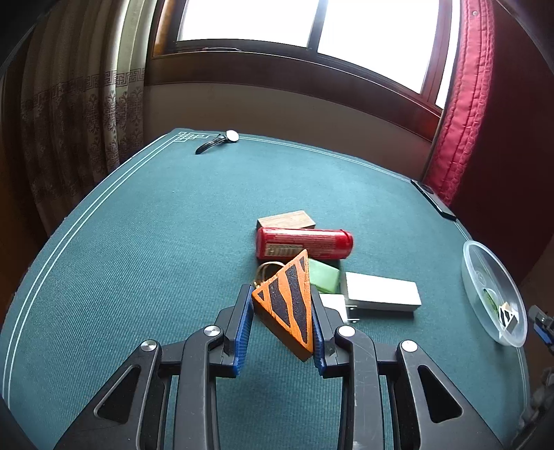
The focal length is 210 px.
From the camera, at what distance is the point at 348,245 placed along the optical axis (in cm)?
19.6

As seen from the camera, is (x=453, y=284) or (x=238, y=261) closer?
(x=238, y=261)

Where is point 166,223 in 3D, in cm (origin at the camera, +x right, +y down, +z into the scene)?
(-12.3, -1.3, 21.4)

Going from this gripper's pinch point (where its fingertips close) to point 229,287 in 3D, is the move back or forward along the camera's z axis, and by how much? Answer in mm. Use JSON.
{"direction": "forward", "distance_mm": 43}

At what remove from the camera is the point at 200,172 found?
306 mm

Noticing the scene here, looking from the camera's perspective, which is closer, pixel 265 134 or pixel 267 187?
pixel 267 187

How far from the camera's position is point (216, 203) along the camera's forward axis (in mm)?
253

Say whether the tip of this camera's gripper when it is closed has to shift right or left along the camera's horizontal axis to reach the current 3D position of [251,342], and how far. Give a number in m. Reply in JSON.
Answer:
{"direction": "left", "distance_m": 0.019}

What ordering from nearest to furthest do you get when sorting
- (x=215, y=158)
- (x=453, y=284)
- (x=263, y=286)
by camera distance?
(x=263, y=286) < (x=453, y=284) < (x=215, y=158)

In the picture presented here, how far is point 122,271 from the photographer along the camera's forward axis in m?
0.16

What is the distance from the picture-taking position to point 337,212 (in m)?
0.29

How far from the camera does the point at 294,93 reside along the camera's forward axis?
1.783 feet

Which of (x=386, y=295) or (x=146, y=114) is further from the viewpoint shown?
(x=146, y=114)

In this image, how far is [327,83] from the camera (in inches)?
20.29

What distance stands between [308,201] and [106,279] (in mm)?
264

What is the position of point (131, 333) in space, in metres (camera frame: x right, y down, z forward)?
(-0.111, 0.075, 0.121)

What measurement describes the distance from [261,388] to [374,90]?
0.75m

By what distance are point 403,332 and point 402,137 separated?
685mm

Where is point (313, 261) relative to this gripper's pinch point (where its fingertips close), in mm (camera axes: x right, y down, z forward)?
(31, -11, 52)

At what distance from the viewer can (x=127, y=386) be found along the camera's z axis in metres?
0.04

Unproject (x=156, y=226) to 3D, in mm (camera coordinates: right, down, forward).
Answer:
(-132, -9, 207)

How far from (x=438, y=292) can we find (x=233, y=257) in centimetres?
25.6

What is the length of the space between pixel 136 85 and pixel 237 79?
354 mm

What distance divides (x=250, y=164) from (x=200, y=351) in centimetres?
32.8

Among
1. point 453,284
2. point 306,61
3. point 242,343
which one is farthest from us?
point 306,61

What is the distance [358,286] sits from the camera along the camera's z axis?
178 mm

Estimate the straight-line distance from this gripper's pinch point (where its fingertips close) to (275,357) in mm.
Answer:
54
